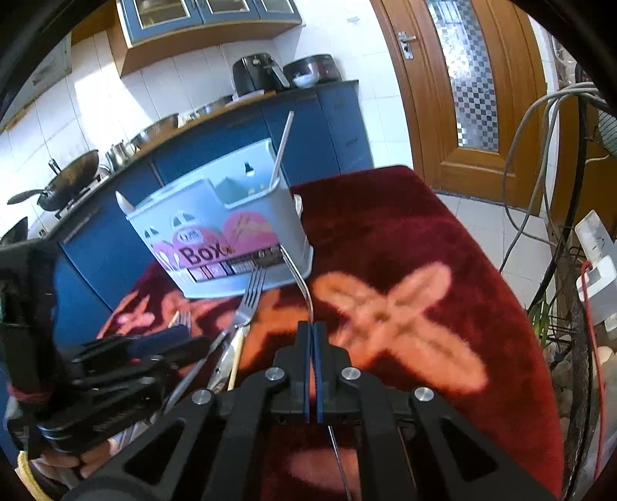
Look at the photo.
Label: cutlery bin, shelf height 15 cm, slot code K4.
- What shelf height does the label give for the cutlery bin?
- 15 cm
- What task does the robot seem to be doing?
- It seems to be sorting cutlery into or out of a light blue plastic container.
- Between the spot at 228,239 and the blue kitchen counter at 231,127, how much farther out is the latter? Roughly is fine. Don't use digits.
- Forty-nine centimetres
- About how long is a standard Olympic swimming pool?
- An Olympic swimming pool is 50 metres long.
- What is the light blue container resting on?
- It is resting on a dark red cloth with an orange flower pattern.
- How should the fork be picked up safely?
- Grip it gently by the handle and keep the prongs pointed away from people.
